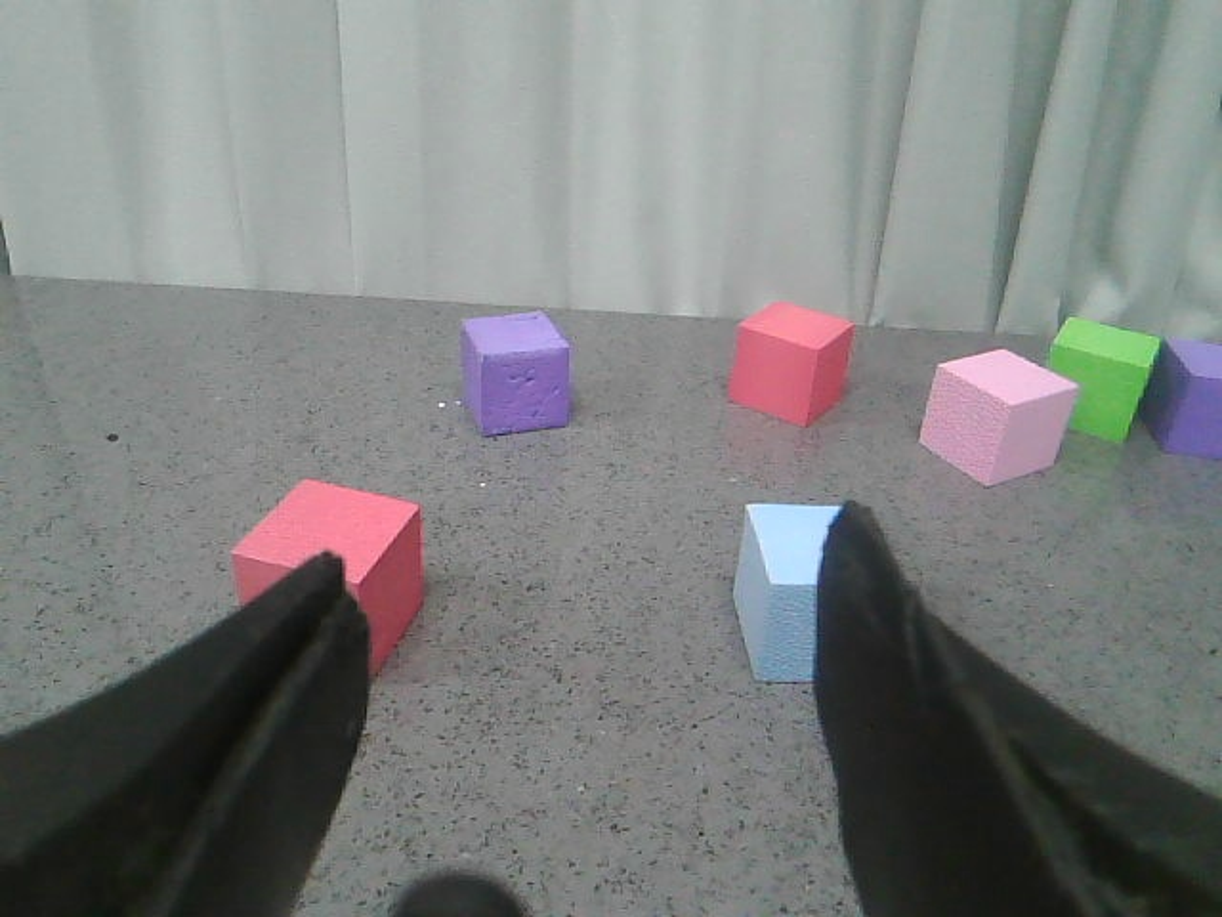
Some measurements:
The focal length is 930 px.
The pink cube near x=371, y=530 and the red cube near x=791, y=354: which of them is farther from the lens?
red cube

To pick up the red cube near x=791, y=354, how wide is it across (inches)? A rough figure will do. Digits only.
3

